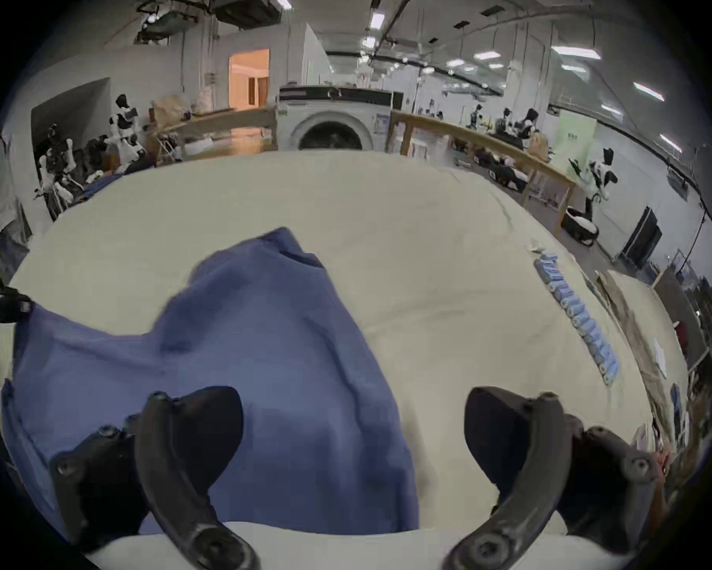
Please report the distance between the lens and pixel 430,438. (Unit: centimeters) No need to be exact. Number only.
13
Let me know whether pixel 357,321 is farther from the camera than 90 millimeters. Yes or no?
yes
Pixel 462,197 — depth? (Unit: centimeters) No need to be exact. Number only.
47
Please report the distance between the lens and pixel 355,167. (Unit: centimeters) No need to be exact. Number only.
53
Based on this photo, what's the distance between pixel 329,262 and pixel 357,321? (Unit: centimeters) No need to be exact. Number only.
8
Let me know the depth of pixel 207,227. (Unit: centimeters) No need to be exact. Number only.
28
